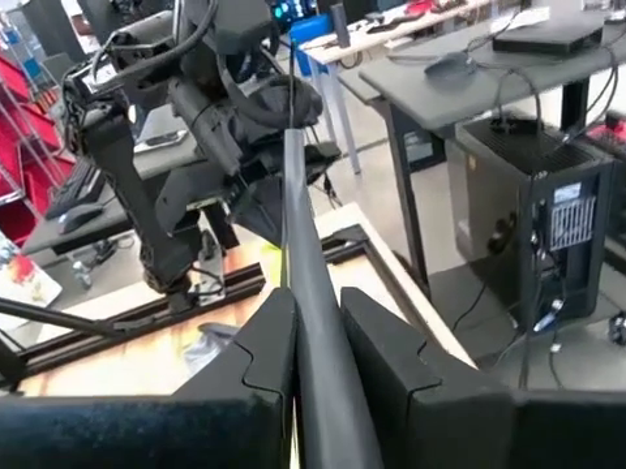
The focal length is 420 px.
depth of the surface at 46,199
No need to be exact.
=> 233 centimeters.
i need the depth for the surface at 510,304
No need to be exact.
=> 138 centimeters.
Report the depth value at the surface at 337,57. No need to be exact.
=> 223 centimeters.
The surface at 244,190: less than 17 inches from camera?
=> Yes.
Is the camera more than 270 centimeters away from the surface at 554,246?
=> No.
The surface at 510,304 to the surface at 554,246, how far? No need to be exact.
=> 27 centimeters.
